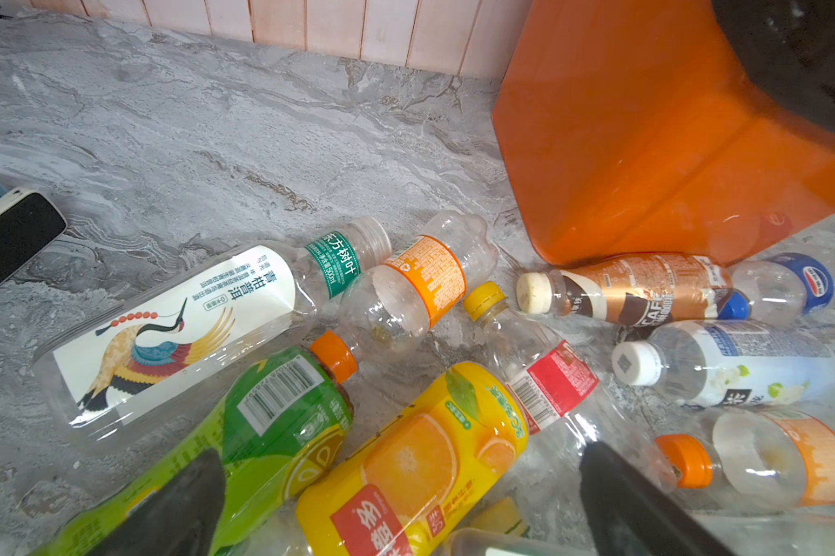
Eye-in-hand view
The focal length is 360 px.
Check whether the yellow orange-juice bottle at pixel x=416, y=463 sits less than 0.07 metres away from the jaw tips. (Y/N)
N

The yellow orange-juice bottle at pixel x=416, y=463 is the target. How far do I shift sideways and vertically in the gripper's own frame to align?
right 0.009 metres and down 0.083 metres

